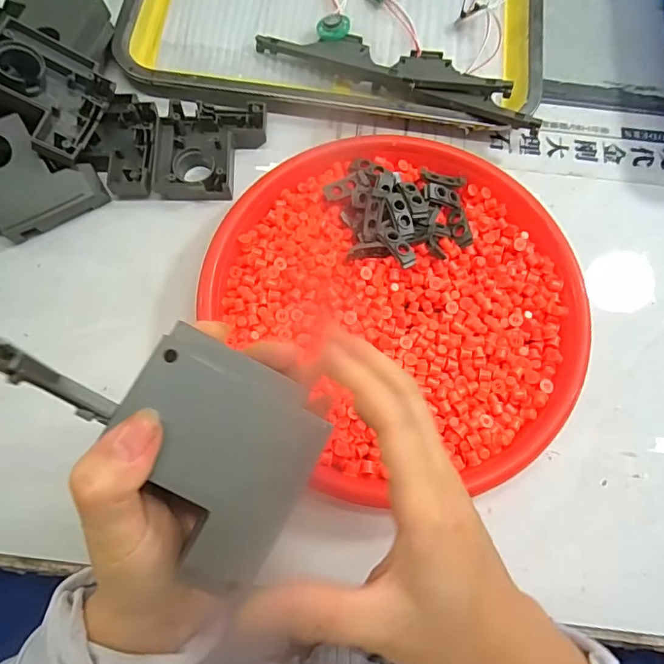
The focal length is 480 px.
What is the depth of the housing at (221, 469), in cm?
17.3
